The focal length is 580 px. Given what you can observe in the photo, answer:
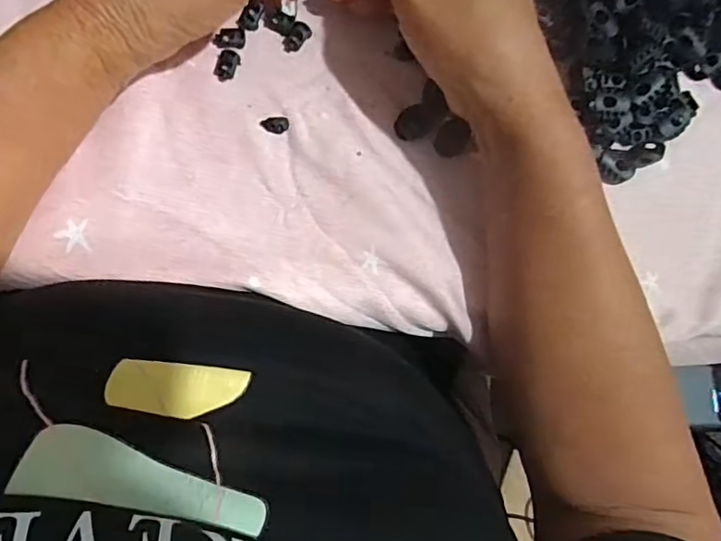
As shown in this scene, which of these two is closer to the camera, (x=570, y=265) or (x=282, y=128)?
(x=570, y=265)

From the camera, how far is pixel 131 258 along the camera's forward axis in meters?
0.301

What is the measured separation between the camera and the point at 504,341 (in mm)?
317

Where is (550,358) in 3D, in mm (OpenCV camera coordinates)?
(94, 44, 292)

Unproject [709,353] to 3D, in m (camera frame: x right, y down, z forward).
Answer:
(0.218, 0.052, 0.369)

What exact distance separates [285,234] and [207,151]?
6.2 centimetres

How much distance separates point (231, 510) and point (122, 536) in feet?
0.121

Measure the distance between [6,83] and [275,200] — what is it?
134 millimetres

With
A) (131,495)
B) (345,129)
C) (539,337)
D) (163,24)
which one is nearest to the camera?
(131,495)

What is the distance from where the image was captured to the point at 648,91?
1.108ft

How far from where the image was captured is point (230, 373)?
0.780 ft

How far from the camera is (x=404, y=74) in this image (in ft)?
1.096

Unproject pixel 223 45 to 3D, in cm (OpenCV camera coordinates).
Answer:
(-7.6, -12.4, 32.2)

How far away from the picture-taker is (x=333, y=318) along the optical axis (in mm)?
315

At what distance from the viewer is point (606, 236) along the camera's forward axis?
28.4cm

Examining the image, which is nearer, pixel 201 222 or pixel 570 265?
pixel 570 265

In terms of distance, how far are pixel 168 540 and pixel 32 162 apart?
19.5cm

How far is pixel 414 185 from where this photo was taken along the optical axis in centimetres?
33.1

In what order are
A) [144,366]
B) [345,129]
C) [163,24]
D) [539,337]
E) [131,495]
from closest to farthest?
[131,495] → [144,366] → [163,24] → [539,337] → [345,129]

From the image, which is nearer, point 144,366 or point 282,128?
point 144,366

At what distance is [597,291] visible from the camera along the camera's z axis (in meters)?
0.282

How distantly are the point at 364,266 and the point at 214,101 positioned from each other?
122mm

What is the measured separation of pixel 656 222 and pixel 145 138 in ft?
0.974
